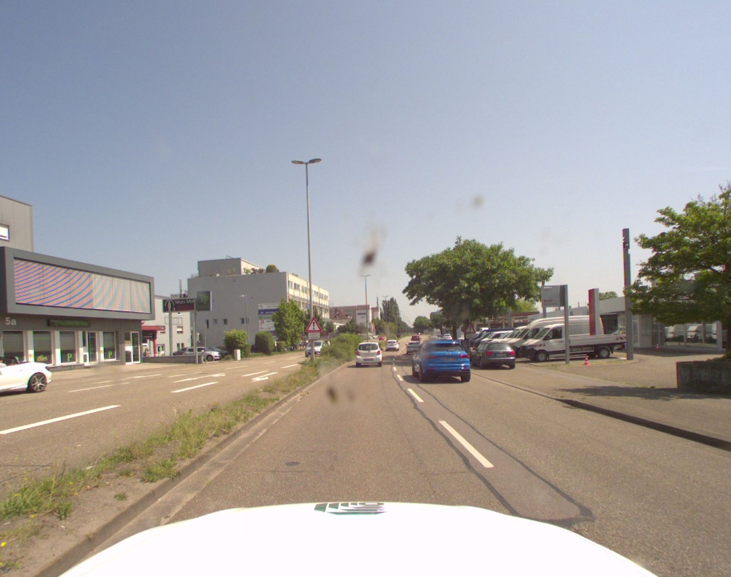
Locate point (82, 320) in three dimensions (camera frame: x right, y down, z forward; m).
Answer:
(-20.51, 2.32, 29.81)

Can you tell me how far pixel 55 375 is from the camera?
44.9 ft

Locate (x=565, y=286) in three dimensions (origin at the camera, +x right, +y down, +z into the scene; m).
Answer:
(11.09, 0.01, 24.68)

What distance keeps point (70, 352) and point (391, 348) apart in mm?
35933

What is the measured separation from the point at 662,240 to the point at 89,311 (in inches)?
1268

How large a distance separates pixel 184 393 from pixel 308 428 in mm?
6447

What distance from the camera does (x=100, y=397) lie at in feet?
37.1

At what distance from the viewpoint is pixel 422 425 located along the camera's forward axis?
25.1 ft

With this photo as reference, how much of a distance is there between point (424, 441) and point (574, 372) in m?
16.2

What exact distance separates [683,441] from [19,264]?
30823 millimetres

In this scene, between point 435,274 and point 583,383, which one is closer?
point 583,383

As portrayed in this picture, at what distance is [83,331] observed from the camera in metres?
29.8

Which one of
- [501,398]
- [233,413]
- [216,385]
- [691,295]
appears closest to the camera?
[233,413]

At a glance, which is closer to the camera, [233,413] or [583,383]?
[233,413]

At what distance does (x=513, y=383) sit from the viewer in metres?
15.2

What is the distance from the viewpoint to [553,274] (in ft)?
91.4

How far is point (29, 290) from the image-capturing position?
2472cm

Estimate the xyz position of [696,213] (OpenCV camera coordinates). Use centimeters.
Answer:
(850, -184, 1181)

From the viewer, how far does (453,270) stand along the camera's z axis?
28379 mm

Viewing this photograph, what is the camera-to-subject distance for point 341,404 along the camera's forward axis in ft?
34.1

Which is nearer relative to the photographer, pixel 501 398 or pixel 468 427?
pixel 468 427

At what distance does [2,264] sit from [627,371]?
32594mm

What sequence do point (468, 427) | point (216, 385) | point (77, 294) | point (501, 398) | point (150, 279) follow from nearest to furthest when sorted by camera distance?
point (468, 427) < point (501, 398) < point (216, 385) < point (77, 294) < point (150, 279)
